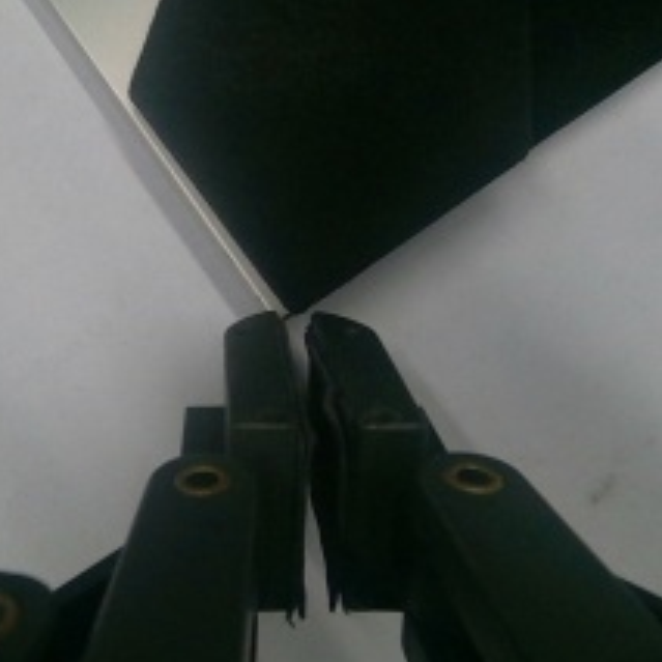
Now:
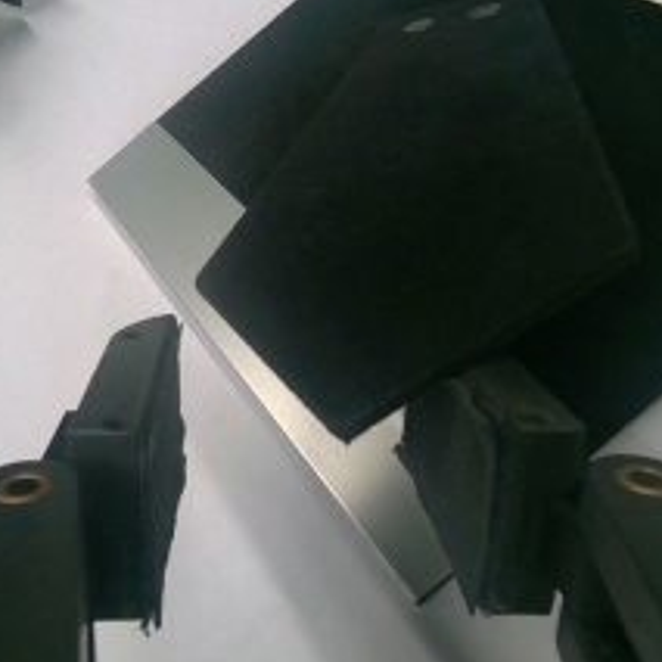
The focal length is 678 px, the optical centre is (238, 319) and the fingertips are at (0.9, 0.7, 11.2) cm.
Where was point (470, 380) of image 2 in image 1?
[488, 40]
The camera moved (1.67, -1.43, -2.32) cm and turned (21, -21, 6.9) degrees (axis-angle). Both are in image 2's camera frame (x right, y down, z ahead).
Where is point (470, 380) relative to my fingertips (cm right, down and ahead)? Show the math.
Match in image 1: (488, 40)
Lens distortion: small
Corrected for the turn = (488, 40) rotated by (-21, 21, -6.9) degrees = (759, 228)
Shift in x = 759 - 470 = 289 px
Pixels from centre = 759 - 238 = 521 px
Depth = (focal length * move right - pixels from centre * move ahead) / shift = (678 * 1.67 - 521 * (-2.32)) / 289 = (1132.26 - (-1208.72)) / 289 = 2340.98 / 289 = 8.1 cm
Right of the camera = (x - centre x) * depth / focal length = (470 - 238) * 8.1 / 678 = 2.8 cm
Down from the camera = (y - centre y) * depth / focal length = (380 - 319) * 8.1 / 678 = 0.7 cm
Offset = (right, down, depth) - fingertips = (2.8, 0.7, 8.1) - (0.9, 0.7, 11.2) = (1.9, 0.0, -3.1) cm
Between the fingers? maybe
